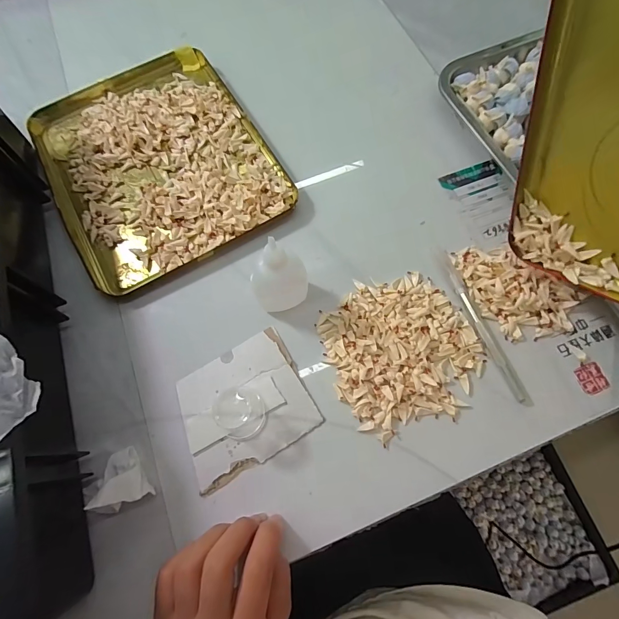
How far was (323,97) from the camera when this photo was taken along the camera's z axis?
411 millimetres

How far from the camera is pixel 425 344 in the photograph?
0.29 m

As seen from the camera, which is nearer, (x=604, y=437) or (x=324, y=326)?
(x=324, y=326)

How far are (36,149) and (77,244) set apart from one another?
4.98 inches

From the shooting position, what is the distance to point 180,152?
14.26 inches

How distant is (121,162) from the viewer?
36.2cm

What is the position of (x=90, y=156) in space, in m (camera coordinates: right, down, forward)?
(-0.220, -0.154, 0.359)

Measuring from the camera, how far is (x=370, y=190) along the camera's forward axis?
0.36 meters

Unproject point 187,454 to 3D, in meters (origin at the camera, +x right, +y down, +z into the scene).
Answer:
(-0.092, 0.110, 0.271)

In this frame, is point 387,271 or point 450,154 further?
point 450,154

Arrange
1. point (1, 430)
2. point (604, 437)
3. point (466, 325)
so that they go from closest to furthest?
1. point (1, 430)
2. point (466, 325)
3. point (604, 437)

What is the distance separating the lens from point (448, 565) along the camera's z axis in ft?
1.74

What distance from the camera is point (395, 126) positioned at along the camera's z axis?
0.39 metres

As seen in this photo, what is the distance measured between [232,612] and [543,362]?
0.29m

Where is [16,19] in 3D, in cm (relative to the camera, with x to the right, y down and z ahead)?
(-35.9, -35.5, 43.9)

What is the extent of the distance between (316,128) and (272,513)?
373 millimetres

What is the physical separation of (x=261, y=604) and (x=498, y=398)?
0.22 metres

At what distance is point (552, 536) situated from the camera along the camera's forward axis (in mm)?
835

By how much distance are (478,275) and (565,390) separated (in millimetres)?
115

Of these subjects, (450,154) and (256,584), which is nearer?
(256,584)

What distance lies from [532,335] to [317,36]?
0.43m

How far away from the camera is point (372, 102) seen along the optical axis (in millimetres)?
404

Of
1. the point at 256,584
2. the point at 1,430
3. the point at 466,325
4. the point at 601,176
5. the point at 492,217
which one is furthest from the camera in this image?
the point at 492,217
